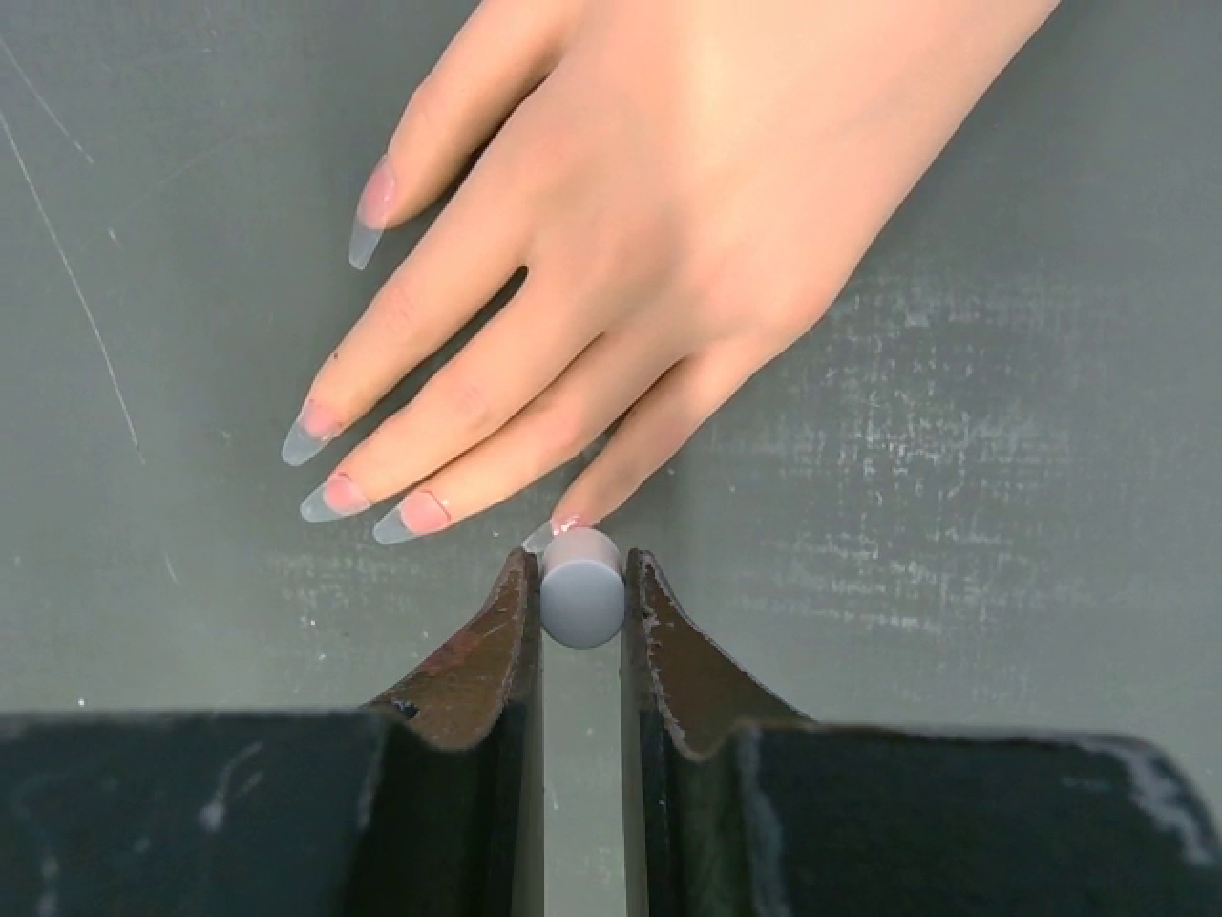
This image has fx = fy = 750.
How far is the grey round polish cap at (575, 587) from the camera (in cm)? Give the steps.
Real size ≈ 1.4 cm
Edges: (541, 587), (623, 587)
Size in pixels = 623 - 541 = 82 px
Distance from the camera = focal length × real size / size in pixels = 750 × 1.4 / 82 = 12.8 cm
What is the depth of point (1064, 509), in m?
0.165
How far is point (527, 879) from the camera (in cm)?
8.4
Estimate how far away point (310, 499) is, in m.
0.186
